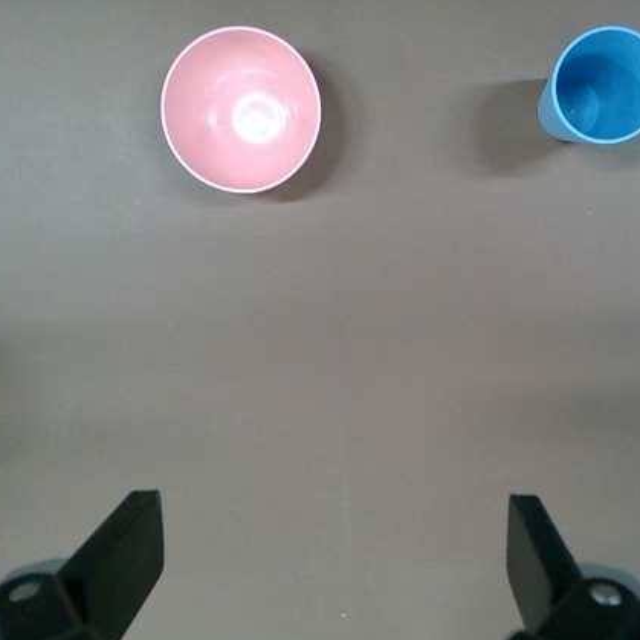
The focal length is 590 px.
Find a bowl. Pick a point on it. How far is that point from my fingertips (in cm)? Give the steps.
Where the fingertips would meet: at (340, 507), depth ~ 16.4 cm
Bowl: at (242, 100), depth ~ 53.8 cm
Ahead = object depth - fingertip depth = 53.8 - 16.4 = 37.4 cm
Right of the fingertips ~ -11.5 cm
Down from the fingertips ~ -23.6 cm
Straight-line distance = sqrt(ahead**2 + right**2 + down**2) = sqrt(37.4**2 + (-11.5)**2 + (-23.6)**2) = 45.7 cm
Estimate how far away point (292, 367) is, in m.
0.584
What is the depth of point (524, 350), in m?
0.573
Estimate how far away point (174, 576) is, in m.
0.624
